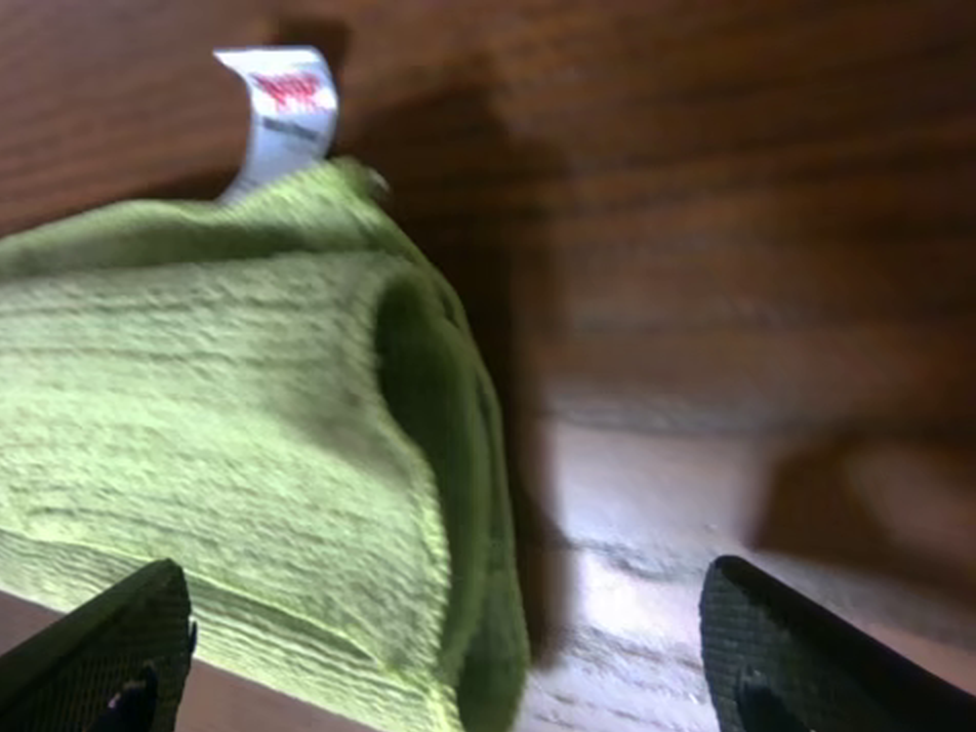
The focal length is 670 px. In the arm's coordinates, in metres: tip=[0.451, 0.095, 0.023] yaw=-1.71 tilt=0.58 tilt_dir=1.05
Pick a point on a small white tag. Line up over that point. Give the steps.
Small white tag: pixel (286, 74)
Where the gripper would land: (532, 521)
Offset right in the image ≈ -0.054 m
Offset up in the image ≈ 0.081 m
Image right, in the arm's axes = (cos(yaw), sin(yaw)) = (cos(-1.71), sin(-1.71)) = (-0.139, -0.990)
Image up, in the arm's axes = (-sin(yaw), cos(yaw)) = (0.990, -0.139)
Move = offset right × image right + offset up × image up = -0.054 × (-0.139, -0.990) + 0.081 × (0.990, -0.139) = (0.088, 0.042) m
Target = tip + move = (0.451, 0.095) + (0.088, 0.042) = (0.539, 0.137) m
Distance to move = √(0.088² + 0.042²) = 0.098 m
Already lined up (within 0.02 m)? 0.098 ≥ 0.02, so no
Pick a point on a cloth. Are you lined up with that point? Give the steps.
Cloth: pixel (103, 372)
Where the gripper would land: (532, 521)
Offset right in the image ≈ -0.092 m
Offset up in the image ≈ 0.020 m
Image right, in the arm's axes = (cos(yaw), sin(yaw)) = (cos(-1.71), sin(-1.71)) = (-0.139, -0.990)
Image up, in the arm's axes = (-sin(yaw), cos(yaw)) = (0.990, -0.139)
Move = offset right × image right + offset up × image up = -0.092 × (-0.139, -0.990) + 0.020 × (0.990, -0.139) = (0.033, 0.088) m
Target = tip + move = (0.451, 0.095) + (0.033, 0.088) = (0.484, 0.183) m
Distance to move = √(0.033² + 0.088²) = 0.094 m
Lined up (within 0.02 m)? 0.094 ≥ 0.02, so no
